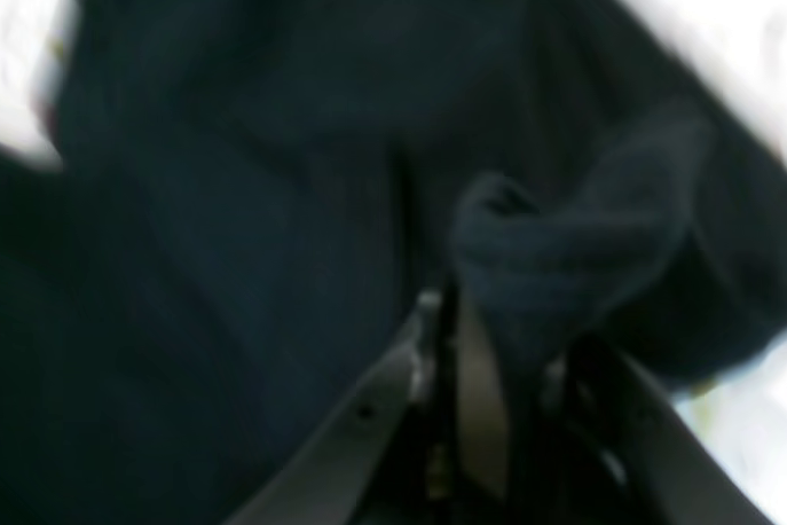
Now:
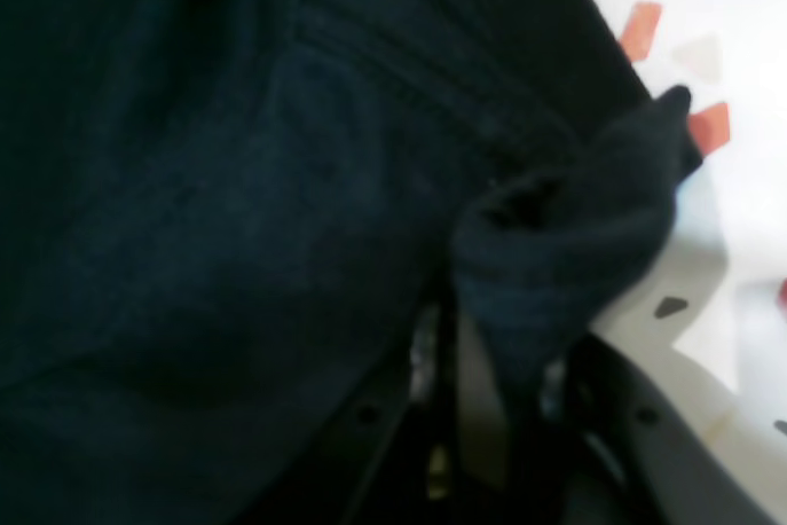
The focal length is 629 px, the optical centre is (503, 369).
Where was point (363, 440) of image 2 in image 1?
on the gripper
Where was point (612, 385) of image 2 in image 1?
on the gripper
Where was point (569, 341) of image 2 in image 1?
on the gripper
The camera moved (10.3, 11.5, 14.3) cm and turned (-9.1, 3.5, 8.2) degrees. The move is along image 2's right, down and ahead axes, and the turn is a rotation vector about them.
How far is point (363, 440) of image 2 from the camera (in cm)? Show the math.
In image 1: it moves with the camera, so can't triangulate
Depth ≈ 7.9 cm
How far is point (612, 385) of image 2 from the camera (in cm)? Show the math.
In image 1: it moves with the camera, so can't triangulate
Depth ≈ 9.1 cm
